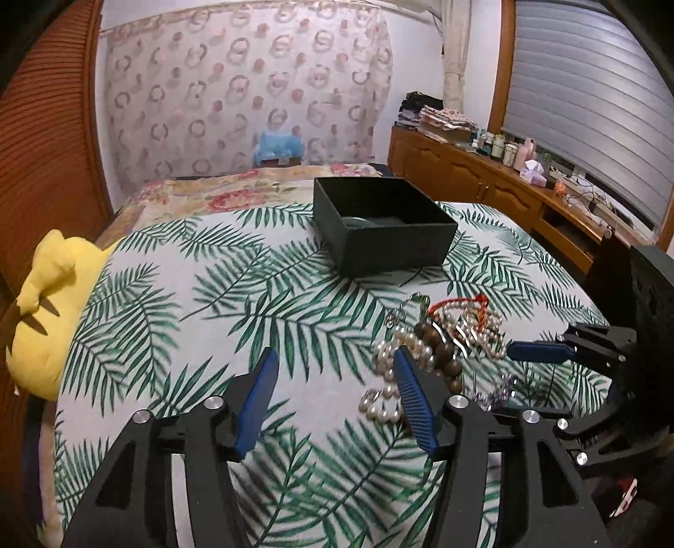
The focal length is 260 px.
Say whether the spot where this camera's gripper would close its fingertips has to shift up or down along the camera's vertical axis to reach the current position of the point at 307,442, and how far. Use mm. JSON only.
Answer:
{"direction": "down", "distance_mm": 62}

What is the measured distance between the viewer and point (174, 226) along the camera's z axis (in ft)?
0.999

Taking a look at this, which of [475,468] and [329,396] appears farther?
[329,396]

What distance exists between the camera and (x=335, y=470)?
12.8 centimetres

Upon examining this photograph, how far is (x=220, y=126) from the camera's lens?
1.541 meters

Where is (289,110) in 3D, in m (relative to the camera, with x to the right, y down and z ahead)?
(-0.366, -1.368, 1.656)

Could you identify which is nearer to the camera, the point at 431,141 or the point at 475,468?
the point at 475,468

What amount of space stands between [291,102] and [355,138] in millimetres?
616

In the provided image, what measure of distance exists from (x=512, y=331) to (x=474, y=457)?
8.74 inches

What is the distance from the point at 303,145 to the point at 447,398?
7.124ft

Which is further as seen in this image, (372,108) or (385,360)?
(372,108)

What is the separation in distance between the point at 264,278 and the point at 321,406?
13.5 cm

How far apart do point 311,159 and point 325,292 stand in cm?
203.1

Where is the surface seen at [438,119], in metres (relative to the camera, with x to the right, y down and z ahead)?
(0.700, -1.152, 1.421)

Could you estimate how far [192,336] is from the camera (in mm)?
187

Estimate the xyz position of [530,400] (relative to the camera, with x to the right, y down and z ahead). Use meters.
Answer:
(0.168, 0.098, 0.162)

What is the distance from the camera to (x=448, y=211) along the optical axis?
404 millimetres

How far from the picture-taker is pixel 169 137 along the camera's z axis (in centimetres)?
142.2

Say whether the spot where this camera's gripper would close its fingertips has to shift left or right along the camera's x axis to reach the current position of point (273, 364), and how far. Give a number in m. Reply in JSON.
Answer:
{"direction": "left", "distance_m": 0.029}

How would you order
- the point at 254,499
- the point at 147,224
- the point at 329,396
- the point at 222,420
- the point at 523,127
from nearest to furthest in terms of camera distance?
1. the point at 222,420
2. the point at 254,499
3. the point at 329,396
4. the point at 147,224
5. the point at 523,127

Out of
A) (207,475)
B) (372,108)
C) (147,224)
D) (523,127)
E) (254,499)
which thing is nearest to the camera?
(207,475)

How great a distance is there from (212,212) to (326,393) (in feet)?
3.242

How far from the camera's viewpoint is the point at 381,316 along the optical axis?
22.3 cm

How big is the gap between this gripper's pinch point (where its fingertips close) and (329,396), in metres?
0.053

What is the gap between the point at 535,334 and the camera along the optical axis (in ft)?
0.711

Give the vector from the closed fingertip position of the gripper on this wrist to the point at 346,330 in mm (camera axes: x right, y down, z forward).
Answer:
(8, 0, 78)

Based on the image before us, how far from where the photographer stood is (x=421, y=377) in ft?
0.309
